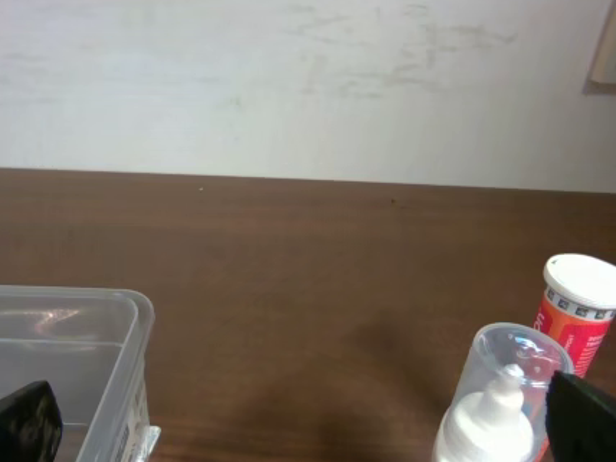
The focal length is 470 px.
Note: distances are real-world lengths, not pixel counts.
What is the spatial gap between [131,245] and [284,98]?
270 millimetres

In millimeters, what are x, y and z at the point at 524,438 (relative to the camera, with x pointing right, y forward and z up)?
(74, 163, -71)

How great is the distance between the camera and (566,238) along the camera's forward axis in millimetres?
526

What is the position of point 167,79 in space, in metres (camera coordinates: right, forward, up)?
(-0.177, 0.580, 0.190)

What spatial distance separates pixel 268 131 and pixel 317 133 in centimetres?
6.4

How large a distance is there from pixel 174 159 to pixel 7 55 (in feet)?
0.774

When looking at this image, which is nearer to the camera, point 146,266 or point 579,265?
point 579,265

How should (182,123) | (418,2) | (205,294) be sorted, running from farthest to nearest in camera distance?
(182,123), (418,2), (205,294)

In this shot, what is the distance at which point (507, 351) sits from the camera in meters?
0.167

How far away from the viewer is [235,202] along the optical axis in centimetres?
56.8

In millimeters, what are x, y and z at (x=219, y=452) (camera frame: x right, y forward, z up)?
(-52, 268, -129)

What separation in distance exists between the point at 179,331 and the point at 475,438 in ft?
0.821

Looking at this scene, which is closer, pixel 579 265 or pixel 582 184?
pixel 579 265

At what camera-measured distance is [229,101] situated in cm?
59.6

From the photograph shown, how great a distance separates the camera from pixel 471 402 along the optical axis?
0.556 ft

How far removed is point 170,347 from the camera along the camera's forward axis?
34.2 cm

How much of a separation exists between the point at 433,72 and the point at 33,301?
515mm

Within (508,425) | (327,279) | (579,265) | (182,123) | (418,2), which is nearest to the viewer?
(508,425)

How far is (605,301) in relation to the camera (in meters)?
0.190

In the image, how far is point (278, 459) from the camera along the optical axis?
267 millimetres

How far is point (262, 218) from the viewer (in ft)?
1.749

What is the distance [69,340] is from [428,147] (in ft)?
1.669

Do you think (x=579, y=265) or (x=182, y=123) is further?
(x=182, y=123)
